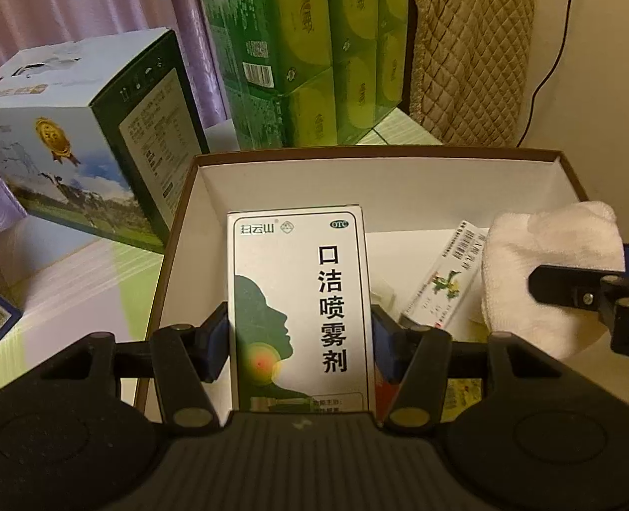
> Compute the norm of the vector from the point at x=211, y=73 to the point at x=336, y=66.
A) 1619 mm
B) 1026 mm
B
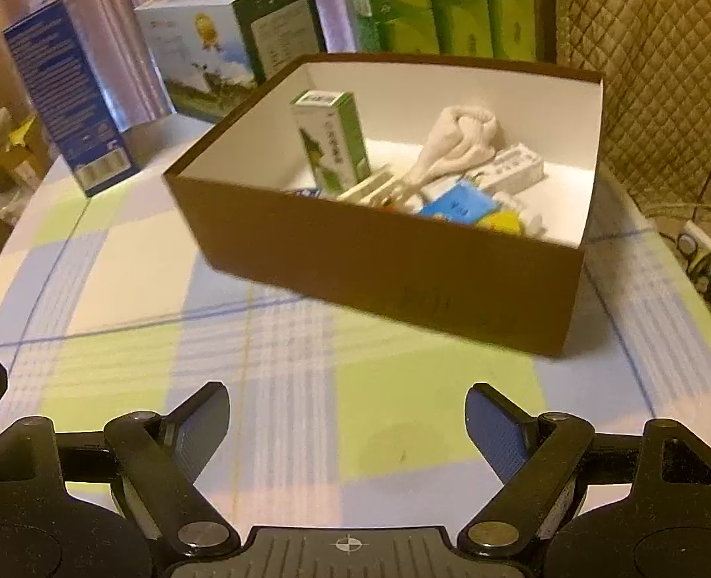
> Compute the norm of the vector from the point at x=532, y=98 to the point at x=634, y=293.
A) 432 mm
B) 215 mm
B
